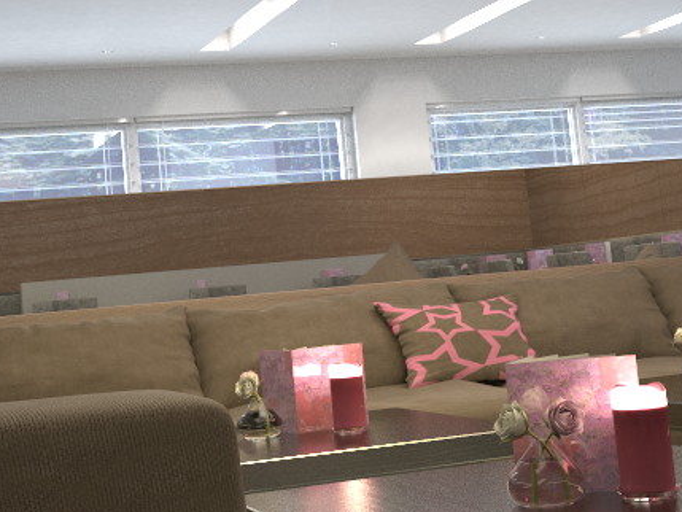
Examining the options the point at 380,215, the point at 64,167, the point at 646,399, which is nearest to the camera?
the point at 646,399

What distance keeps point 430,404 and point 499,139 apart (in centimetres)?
854

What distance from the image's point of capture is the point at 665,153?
1235 centimetres

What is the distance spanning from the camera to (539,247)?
14.7ft

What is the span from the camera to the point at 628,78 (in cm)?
1208

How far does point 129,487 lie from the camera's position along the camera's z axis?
82 centimetres

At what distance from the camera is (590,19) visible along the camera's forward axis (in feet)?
34.2

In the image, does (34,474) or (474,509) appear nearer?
(34,474)

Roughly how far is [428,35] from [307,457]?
837cm

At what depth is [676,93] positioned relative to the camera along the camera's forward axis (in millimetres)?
12273

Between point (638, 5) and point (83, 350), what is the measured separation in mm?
7245

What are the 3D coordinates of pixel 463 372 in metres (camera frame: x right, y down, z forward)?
(0.33, 0.31, 3.87)

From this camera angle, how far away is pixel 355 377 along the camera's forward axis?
267 centimetres

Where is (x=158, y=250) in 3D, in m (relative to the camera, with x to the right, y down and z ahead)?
(-0.53, -0.02, 4.07)

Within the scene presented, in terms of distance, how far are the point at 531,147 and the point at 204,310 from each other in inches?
328

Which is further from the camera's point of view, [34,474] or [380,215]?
[380,215]

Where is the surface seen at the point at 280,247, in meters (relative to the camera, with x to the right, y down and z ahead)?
(-0.18, -0.03, 4.20)

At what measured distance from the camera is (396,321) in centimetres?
390

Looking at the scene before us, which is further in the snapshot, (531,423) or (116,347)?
(116,347)

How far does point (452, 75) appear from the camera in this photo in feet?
37.8

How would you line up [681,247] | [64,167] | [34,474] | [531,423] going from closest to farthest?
[34,474], [531,423], [681,247], [64,167]

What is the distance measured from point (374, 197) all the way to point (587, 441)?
2615mm

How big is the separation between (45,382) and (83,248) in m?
0.54
